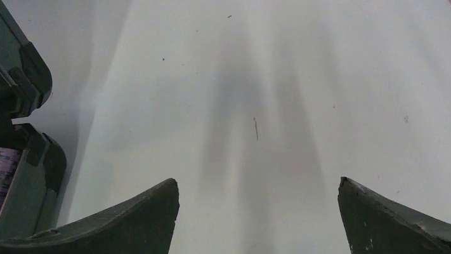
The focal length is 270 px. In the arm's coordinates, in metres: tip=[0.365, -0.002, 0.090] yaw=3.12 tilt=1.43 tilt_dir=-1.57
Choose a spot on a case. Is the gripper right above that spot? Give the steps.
Case: pixel (25, 153)
Going straight down, the gripper lands at: (268, 226)
Error right in the picture ≈ -0.184 m
Error up in the picture ≈ 0.044 m
Picture right, in the arm's axes = (cos(yaw), sin(yaw)) = (cos(3.12), sin(3.12)) = (-1.000, 0.022)
Picture up, in the arm's axes = (-sin(yaw), cos(yaw)) = (-0.022, -1.000)
Move = error right × picture right + error up × picture up = -0.184 × (-1.000, 0.022) + 0.044 × (-0.022, -1.000) = (0.183, -0.048) m
Goal = tip + move = (0.365, -0.002) + (0.183, -0.048) = (0.548, -0.050) m
Length of the move = √(0.183² + (-0.048)²) = 0.189 m
Lined up (within 0.02 m)? 0.189 ≥ 0.02, so no
